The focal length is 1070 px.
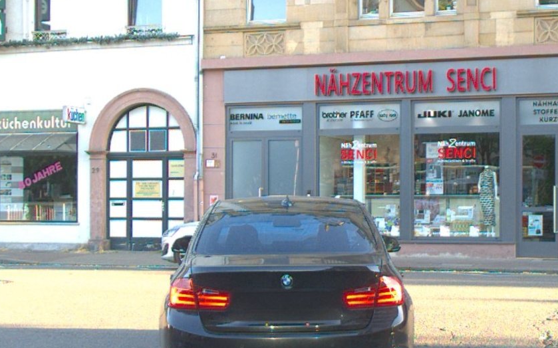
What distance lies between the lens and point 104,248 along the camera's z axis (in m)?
28.1

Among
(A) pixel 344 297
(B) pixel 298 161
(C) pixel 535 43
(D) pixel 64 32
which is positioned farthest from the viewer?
(D) pixel 64 32

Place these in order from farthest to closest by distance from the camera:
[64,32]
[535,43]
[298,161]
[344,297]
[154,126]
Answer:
[64,32] → [154,126] → [298,161] → [535,43] → [344,297]

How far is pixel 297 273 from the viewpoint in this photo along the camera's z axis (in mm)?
6764

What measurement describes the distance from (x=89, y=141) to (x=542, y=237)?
1223 cm

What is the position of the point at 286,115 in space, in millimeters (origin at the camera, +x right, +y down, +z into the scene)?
(197, -1384, 26576)

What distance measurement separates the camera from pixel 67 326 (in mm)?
12398

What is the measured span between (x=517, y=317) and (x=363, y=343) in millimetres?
5671

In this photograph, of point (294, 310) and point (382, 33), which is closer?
point (294, 310)

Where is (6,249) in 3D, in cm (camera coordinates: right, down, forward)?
(-721, 192, 2923)

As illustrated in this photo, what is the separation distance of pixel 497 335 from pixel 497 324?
2.44 feet

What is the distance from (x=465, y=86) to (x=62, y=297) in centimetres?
1219

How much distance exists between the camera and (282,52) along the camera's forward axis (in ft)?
86.9

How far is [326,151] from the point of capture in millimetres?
27468

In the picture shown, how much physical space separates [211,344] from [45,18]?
24.2m

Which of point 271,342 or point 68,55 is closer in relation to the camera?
point 271,342

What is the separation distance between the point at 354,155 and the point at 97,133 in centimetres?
701

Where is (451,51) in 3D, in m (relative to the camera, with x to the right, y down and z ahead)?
(3.98, -2.70, 24.62)

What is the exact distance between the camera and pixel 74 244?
2858cm

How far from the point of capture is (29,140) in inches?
1133

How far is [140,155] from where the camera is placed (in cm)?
2811

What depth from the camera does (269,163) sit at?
26.5m

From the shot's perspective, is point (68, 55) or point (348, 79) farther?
point (68, 55)
